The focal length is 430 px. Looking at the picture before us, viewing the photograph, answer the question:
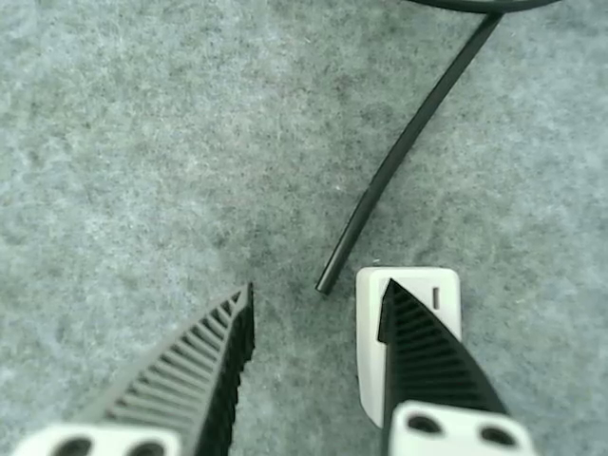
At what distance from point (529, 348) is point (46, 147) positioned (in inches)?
7.24

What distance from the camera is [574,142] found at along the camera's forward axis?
0.162 metres

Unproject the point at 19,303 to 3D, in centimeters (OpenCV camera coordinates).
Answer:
(-9.3, 2.4, 14.2)

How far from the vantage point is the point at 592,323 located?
15.9cm

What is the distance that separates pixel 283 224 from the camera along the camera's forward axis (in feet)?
0.495

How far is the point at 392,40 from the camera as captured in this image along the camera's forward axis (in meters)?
0.159

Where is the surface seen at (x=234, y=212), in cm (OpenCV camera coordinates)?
(-2.4, -0.6, 15.0)

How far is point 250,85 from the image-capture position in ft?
0.502

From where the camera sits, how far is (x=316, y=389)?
148 mm

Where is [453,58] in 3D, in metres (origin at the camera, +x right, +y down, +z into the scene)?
(0.056, -0.064, 0.160)

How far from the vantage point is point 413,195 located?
15.6cm

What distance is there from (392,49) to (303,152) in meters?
0.051

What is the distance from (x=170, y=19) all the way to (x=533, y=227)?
0.496 ft

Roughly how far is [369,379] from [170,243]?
3.13 inches

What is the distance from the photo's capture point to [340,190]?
15.3cm

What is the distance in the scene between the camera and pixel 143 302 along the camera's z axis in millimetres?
145

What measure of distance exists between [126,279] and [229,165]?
0.052m

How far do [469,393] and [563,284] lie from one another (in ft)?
0.328
